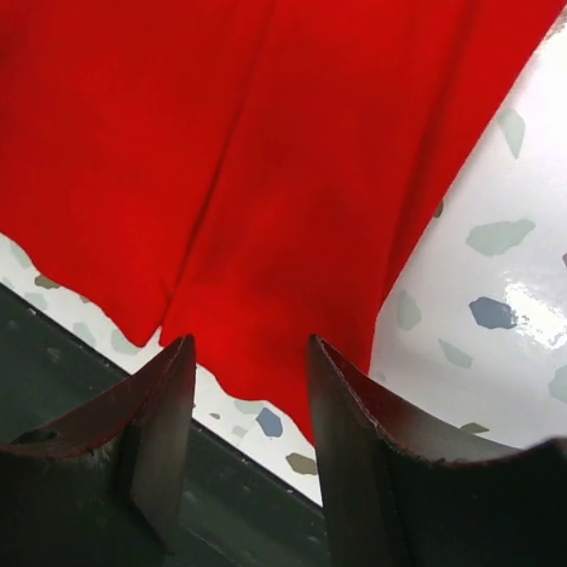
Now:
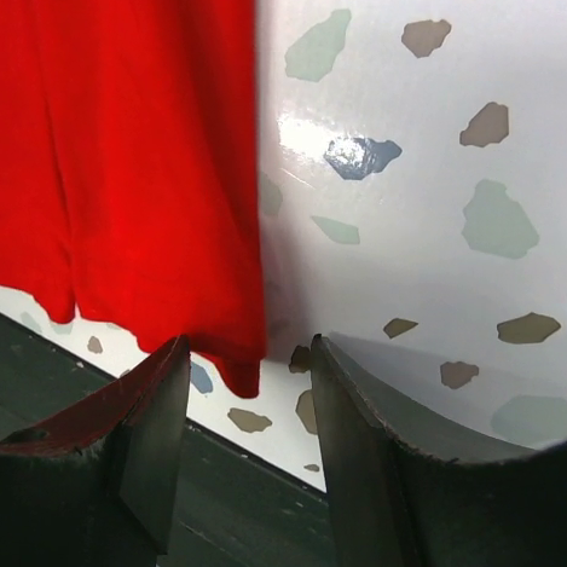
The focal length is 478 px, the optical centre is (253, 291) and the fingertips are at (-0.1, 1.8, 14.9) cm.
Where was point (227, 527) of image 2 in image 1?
[245, 543]
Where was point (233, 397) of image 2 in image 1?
[300, 446]
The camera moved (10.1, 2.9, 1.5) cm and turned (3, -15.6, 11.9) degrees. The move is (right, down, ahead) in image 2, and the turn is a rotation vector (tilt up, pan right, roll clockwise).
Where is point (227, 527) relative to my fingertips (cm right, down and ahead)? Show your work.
Same point in image 1: (245, 543)
Lens distortion: small
Corrected for the turn = (245, 543) rotated by (-3, 15.6, -11.9) degrees = (439, 571)
Shift in x = 439 - 227 = 212 px
Pixels from centre = 439 - 253 = 186 px
Depth = (focal length * move right - pixels from centre * move ahead) / shift = (478 * 10.1 - 186 * 1.5) / 212 = (4827.8 - 279) / 212 = 4548.8 / 212 = 21.5 cm
Right of the camera = (x - centre x) * depth / focal length = (227 - 253) * 21.5 / 478 = -1.2 cm
Down from the camera = (y - centre y) * depth / focal length = (527 - 291) * 21.5 / 478 = 10.6 cm
Offset = (right, down, depth) - fingertips = (-1.2, 10.6, 21.5) - (-0.1, 1.8, 14.9) = (-1.1, 8.8, 6.6) cm
Between the fingers? no
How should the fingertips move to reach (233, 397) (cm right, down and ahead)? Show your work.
Same point in image 1: (300, 446)
Lens distortion: small
Corrected for the turn = (300, 446) rotated by (-3, 15.6, -11.9) degrees = (478, 459)
Shift in x = 478 - 233 = 245 px
Pixels from centre = 478 - 253 = 225 px
Depth = (focal length * move right - pixels from centre * move ahead) / shift = (478 * 10.1 - 225 * 1.5) / 245 = (4827.8 - 337.5) / 245 = 4490.3 / 245 = 18.3 cm
Right of the camera = (x - centre x) * depth / focal length = (233 - 253) * 18.3 / 478 = -0.8 cm
Down from the camera = (y - centre y) * depth / focal length = (397 - 291) * 18.3 / 478 = 4.1 cm
Offset = (right, down, depth) - fingertips = (-0.8, 4.1, 18.3) - (-0.1, 1.8, 14.9) = (-0.7, 2.3, 3.4) cm
Between the fingers? no
